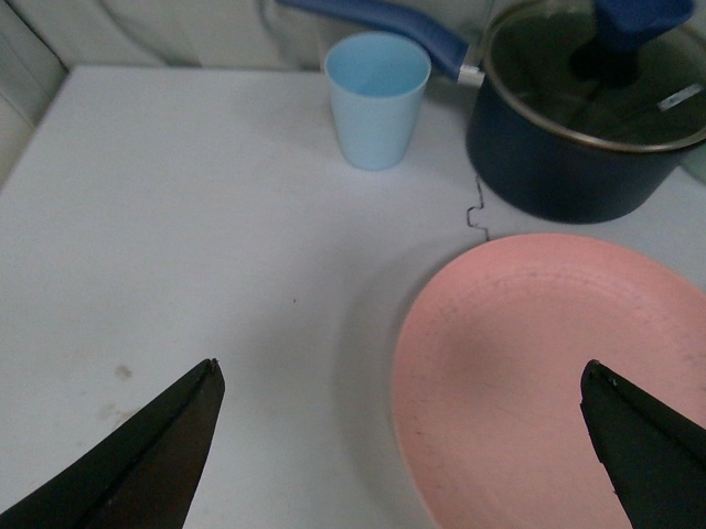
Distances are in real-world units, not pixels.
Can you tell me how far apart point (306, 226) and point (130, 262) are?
0.135 meters

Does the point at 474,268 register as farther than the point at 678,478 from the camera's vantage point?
Yes

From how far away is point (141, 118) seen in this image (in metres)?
0.405

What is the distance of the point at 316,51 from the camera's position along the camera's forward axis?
407 mm

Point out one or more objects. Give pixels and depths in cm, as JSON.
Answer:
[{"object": "pink plate", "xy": [552, 375], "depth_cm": 28.5}]

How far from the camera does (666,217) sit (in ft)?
1.174

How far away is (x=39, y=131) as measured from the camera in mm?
397

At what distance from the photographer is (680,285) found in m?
0.292

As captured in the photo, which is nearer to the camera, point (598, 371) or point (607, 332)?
point (598, 371)

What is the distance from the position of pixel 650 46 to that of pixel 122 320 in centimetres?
41.7

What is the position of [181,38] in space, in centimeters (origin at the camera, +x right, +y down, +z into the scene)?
(-15.7, -21.5, 40.2)

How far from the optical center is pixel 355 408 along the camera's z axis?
277 millimetres

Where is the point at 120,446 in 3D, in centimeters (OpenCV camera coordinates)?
(-3.8, 2.9, 7.2)

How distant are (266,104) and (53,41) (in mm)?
206

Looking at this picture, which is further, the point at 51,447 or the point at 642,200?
the point at 642,200

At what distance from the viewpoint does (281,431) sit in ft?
0.887

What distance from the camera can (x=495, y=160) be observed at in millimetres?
341

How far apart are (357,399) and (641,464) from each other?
0.689ft
